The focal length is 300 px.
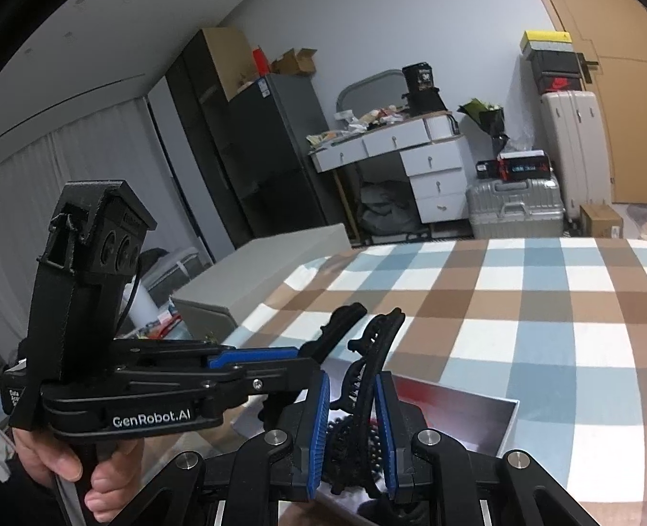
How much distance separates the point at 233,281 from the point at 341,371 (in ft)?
1.528

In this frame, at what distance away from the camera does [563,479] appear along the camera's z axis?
4.02 inches

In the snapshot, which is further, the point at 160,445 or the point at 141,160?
the point at 141,160

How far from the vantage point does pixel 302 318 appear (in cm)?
45.2

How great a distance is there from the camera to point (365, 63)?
1812 mm

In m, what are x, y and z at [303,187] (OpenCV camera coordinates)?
(-0.148, -0.541, 2.076)

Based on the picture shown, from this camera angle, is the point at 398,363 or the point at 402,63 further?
the point at 402,63

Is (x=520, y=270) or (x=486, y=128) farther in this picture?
(x=486, y=128)

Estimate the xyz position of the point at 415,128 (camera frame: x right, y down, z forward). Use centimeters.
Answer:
(48.3, -75.8, 145.7)

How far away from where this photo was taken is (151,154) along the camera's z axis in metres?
2.911

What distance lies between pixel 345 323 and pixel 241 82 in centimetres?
266.7

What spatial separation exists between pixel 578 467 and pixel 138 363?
289 mm

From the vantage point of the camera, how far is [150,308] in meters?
1.143

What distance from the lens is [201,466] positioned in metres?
0.060

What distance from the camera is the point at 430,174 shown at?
1.560m

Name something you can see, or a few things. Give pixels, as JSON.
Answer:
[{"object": "black bead string", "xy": [345, 454]}, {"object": "box", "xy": [503, 426]}]

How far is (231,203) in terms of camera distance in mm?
2722

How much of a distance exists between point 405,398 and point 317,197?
6.457ft
